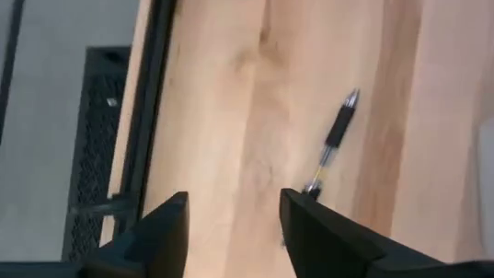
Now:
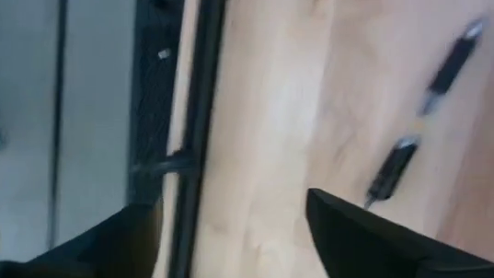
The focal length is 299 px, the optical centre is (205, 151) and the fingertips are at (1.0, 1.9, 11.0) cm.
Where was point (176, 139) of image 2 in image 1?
[116, 183]
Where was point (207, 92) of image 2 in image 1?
[146, 141]
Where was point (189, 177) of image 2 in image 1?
[127, 219]
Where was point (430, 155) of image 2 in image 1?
[329, 198]
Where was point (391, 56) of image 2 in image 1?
[298, 116]
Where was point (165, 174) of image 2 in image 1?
[103, 216]
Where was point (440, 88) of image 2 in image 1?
[333, 144]
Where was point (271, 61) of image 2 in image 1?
[203, 116]
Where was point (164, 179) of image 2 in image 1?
[102, 222]
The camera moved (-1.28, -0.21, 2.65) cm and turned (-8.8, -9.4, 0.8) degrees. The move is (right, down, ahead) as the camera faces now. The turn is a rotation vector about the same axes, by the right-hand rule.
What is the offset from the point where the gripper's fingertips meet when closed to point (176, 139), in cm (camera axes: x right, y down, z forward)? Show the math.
In image 1: (116, 183)
Lens distortion: small
Corrected for the turn = (116, 183) rotated by (8.8, 9.4, -0.8) degrees = (168, 137)
Disparity in x = 168 - 176 = -8 px, too small to triangulate
Depth ≈ 30.1 cm
Right of the camera = (x - centre x) * depth / focal length = (176 - 205) * 30.1 / 299 = -2.9 cm
Down from the camera = (y - centre y) * depth / focal length = (139 - 151) * 30.1 / 299 = -1.2 cm
Offset = (right, down, depth) - fingertips = (-2.9, -1.2, 30.1) - (1.0, 1.9, 11.0) = (-3.9, -3.1, 19.1) cm
Would the fingertips close on that exact spot? no
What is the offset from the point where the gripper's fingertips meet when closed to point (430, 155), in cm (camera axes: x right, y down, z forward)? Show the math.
In image 1: (329, 198)
Lens distortion: small
Corrected for the turn = (329, 198) rotated by (8.8, 9.4, -0.8) degrees = (390, 151)
Disparity in x = 390 - 430 = -40 px
Pixels from centre = 390 - 205 = 185 px
Depth = (focal length * move right - pixels from centre * move ahead) / disparity = (299 * (-1.28) - 185 * 2.65) / (-40) = (-382.72 - 490.25) / (-40) = -872.97 / (-40) = 21.8 cm
Right of the camera ≈ 16.6 cm
Down from the camera ≈ 0.3 cm
Offset = (right, down, depth) - fingertips = (16.6, 0.3, 21.8) - (1.0, 1.9, 11.0) = (15.6, -1.6, 10.8) cm
Would the fingertips close on that exact spot? no
